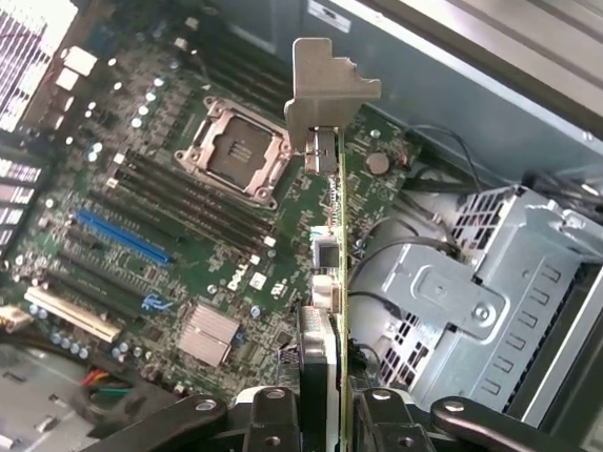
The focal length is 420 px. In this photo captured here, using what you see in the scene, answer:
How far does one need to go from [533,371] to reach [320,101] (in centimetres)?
27.4

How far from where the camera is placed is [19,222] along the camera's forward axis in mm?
368

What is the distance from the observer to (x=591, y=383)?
0.758ft

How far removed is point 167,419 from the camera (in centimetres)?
9.1

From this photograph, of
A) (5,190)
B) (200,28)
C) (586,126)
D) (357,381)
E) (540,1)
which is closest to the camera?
(357,381)

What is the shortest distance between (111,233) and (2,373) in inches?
5.26

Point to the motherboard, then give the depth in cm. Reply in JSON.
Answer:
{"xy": [175, 223], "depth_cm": 37.2}

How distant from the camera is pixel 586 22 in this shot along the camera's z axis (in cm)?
41.6

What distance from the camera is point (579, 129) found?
23.5 cm

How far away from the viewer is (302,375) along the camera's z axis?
124 millimetres

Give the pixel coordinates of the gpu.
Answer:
(330,287)

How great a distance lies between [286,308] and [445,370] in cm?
14.6

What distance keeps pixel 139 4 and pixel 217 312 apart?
0.940 ft

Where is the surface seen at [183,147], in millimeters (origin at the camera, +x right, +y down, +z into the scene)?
(-106, -70, 375)

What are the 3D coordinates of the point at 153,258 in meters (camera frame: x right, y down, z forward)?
(-0.133, 0.029, 0.370)

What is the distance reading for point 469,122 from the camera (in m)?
0.302

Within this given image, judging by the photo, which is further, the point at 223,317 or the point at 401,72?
the point at 223,317

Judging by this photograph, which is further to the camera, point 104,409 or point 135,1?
point 135,1

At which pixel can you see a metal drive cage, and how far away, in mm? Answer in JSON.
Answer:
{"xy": [471, 298], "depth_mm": 299}

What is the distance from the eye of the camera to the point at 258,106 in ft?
1.239
